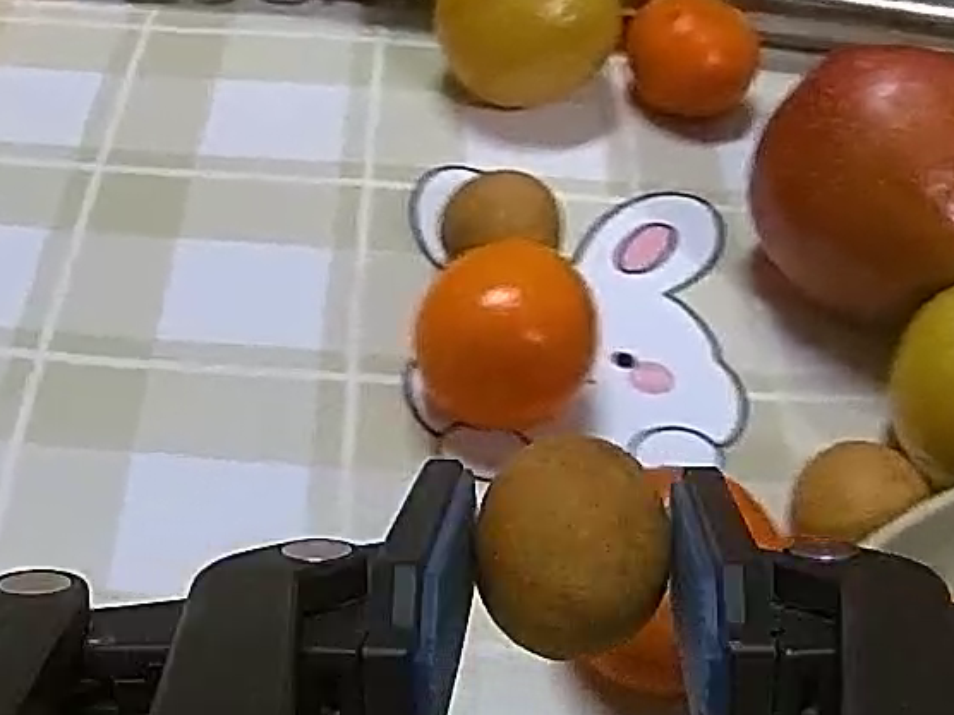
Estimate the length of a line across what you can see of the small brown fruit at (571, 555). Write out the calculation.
Real size ≈ 2.6 cm
Edges: (571, 436), (571, 659)
Apparent size = 659 − 436 = 223 px
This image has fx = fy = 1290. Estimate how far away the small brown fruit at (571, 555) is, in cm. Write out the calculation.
Depth = focal length × real size ÷ apparent size = 1290 × 2.6 ÷ 223 = 15.0 cm
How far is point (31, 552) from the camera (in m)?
0.215
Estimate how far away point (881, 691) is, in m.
0.082
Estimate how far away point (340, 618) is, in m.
0.105
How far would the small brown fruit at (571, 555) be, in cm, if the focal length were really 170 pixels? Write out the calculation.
Depth = focal length × real size ÷ apparent size = 170 × 2.6 ÷ 223 = 2.0 cm
